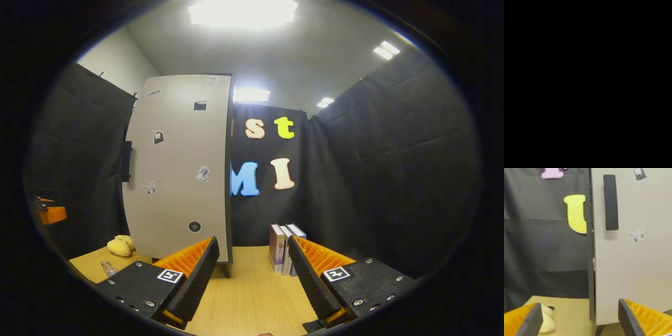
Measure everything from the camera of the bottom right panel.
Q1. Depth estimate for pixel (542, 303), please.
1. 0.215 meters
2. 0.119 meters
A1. 1. 0.215 meters

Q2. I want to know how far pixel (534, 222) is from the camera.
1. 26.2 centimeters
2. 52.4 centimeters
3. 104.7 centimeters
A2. 1. 26.2 centimeters

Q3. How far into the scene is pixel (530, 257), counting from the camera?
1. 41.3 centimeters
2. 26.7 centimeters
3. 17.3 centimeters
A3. 2. 26.7 centimeters

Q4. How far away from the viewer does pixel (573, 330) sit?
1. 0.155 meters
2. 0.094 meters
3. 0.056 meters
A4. 1. 0.155 meters

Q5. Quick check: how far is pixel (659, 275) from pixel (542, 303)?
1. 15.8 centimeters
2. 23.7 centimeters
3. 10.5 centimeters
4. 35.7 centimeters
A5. 1. 15.8 centimeters

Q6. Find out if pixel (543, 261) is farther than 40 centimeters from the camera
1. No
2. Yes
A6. 1. No

